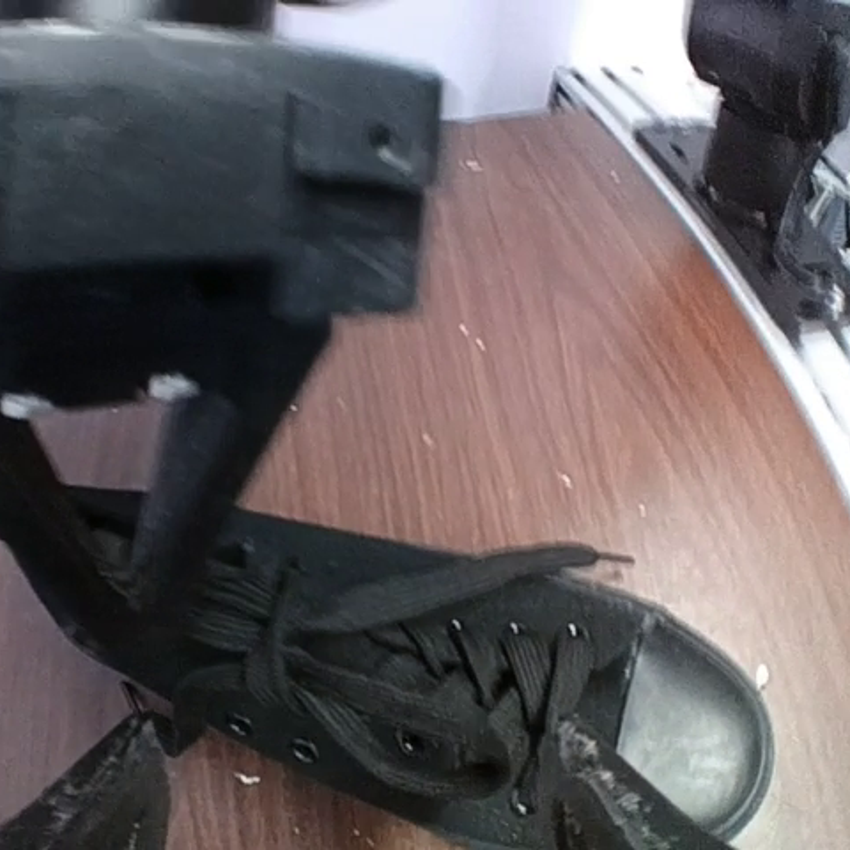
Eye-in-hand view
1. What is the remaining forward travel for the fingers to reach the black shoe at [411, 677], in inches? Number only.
1.7
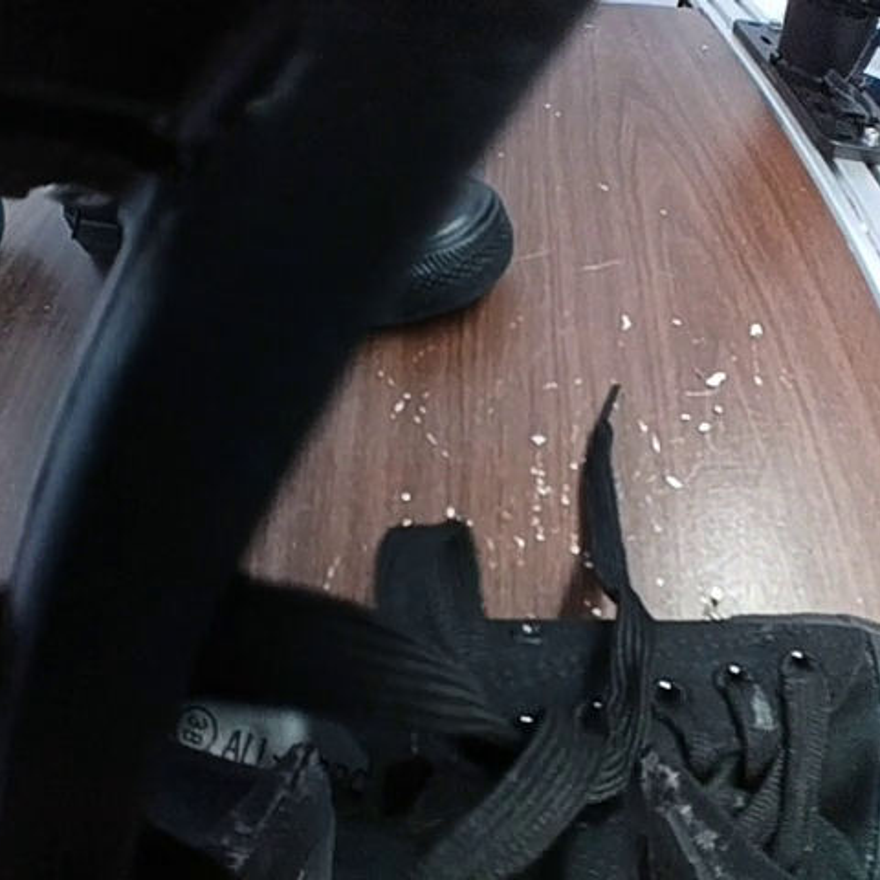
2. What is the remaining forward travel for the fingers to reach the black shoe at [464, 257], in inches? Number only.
6.1
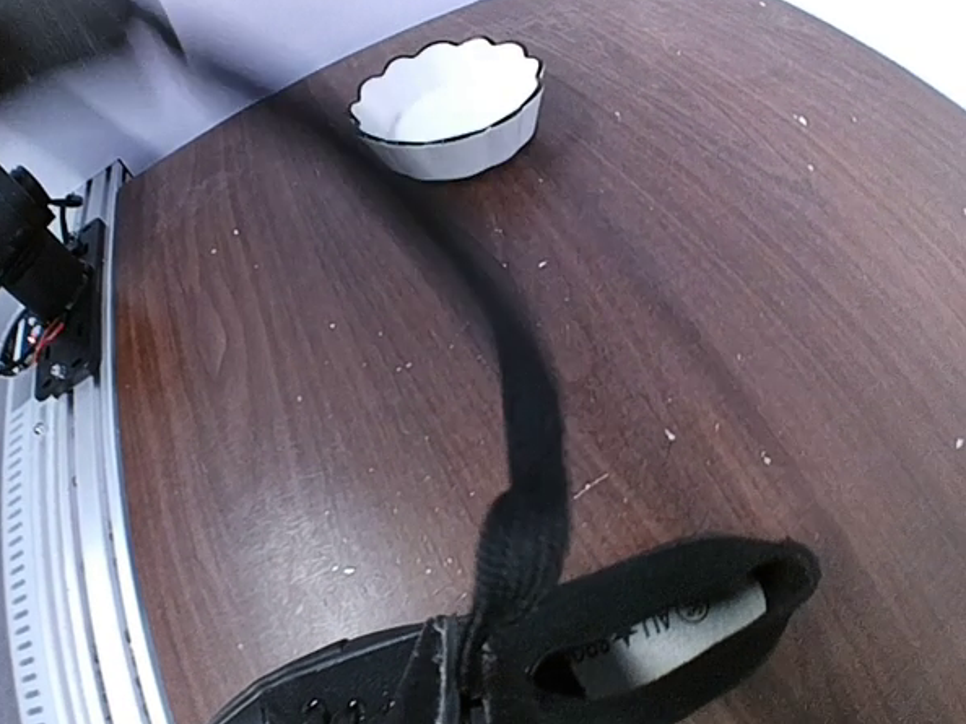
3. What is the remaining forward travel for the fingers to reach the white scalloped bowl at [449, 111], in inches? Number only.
14.5
